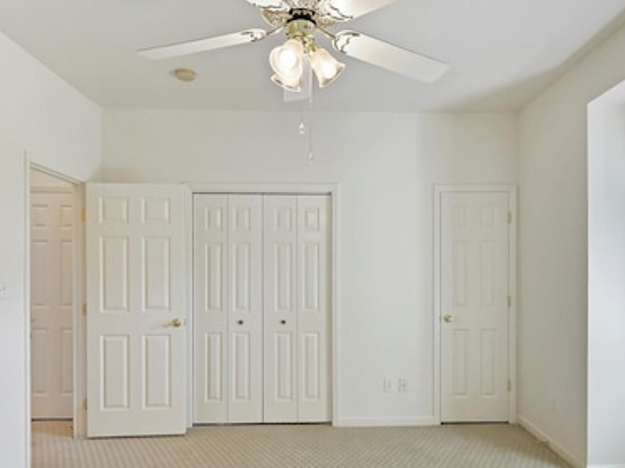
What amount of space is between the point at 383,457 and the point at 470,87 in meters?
2.72

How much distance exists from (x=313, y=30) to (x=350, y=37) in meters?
0.14

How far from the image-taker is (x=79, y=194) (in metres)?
3.77

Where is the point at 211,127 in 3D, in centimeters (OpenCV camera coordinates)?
(-83, -86, 403)

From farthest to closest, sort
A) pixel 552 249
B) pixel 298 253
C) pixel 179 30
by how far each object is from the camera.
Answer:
pixel 298 253 → pixel 552 249 → pixel 179 30

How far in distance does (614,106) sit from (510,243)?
133 cm

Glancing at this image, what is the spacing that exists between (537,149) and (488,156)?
438 mm

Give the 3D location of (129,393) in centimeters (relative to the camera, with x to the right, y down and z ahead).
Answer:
(-143, 127, 360)

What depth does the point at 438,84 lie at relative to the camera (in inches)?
131

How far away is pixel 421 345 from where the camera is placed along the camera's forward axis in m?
3.81

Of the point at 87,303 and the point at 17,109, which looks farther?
the point at 87,303

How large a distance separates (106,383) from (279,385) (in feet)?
4.47

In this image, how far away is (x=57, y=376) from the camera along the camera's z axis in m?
4.13

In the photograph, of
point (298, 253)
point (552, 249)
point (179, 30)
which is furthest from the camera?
point (298, 253)

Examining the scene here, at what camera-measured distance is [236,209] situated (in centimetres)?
399

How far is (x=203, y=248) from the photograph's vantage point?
3968 mm

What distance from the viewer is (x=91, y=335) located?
11.9ft

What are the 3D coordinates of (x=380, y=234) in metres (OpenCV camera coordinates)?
(0.59, 0.02, 3.92)

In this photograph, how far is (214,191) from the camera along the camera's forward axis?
3.99m

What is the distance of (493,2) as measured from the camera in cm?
236

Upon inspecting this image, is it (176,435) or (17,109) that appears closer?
(17,109)

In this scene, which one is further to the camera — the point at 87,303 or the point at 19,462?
the point at 87,303

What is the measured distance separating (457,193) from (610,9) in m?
1.76
